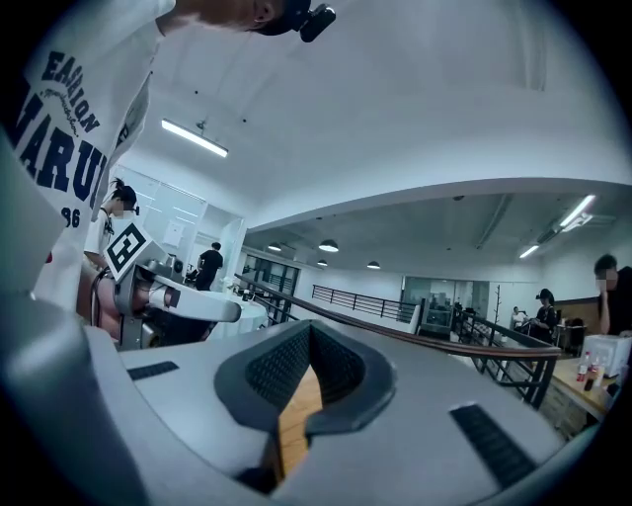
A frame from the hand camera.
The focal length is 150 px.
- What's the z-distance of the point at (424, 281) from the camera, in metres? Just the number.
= 4.707
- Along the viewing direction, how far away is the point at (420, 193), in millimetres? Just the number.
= 1180
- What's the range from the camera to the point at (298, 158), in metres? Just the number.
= 2.841
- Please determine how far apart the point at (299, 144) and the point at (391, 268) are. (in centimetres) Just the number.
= 490.7
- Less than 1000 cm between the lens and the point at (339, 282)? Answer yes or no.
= yes
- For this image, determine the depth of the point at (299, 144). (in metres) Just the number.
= 2.588
